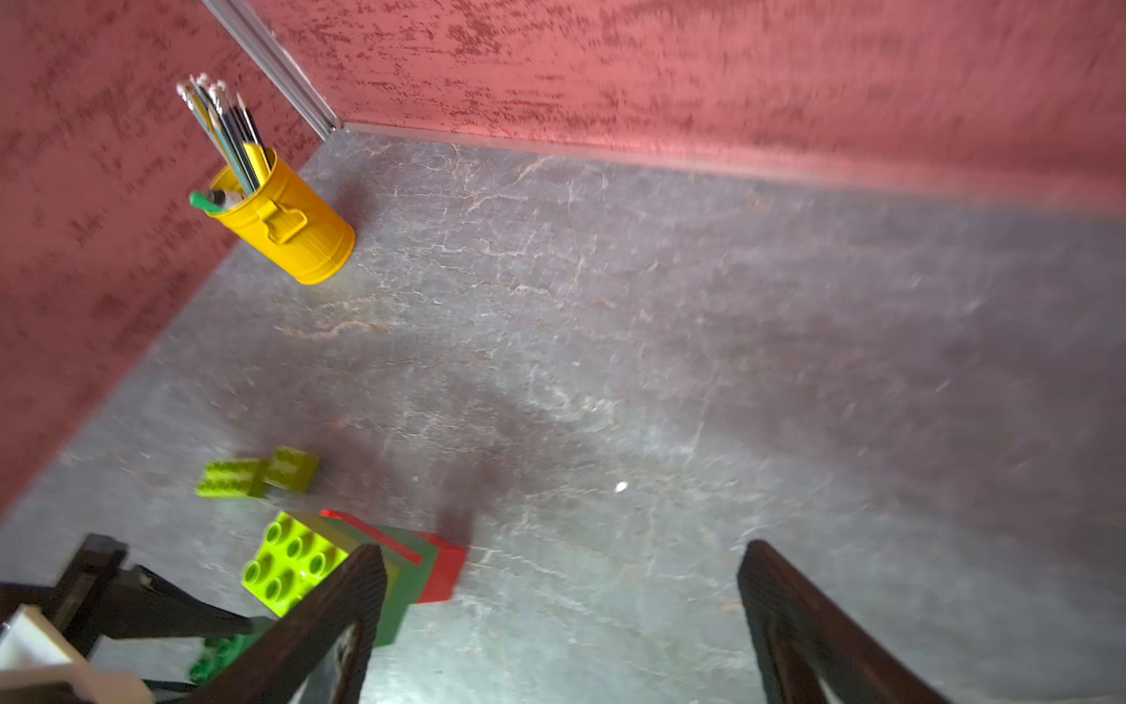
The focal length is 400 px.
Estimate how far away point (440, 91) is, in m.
0.514
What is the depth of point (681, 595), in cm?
24.0
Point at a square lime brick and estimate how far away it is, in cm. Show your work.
Pixel: (291, 470)
Edge pixels: (270, 462), (312, 476)
Span in pixels = √((312 − 270)² + (476 − 462)²) = 44 px
Physical span ≈ 3.9 cm
Depth = focal length × physical span / span in pixels = 400 × 3.9 / 44 = 35.5 cm
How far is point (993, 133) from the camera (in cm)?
27.4
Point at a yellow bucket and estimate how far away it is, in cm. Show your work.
Pixel: (283, 218)
Edge pixels: (263, 254), (315, 193)
Span in pixels = √((315 − 263)² + (254 − 193)²) = 80 px
Physical span ≈ 8.4 cm
Depth = focal length × physical span / span in pixels = 400 × 8.4 / 80 = 42.0 cm
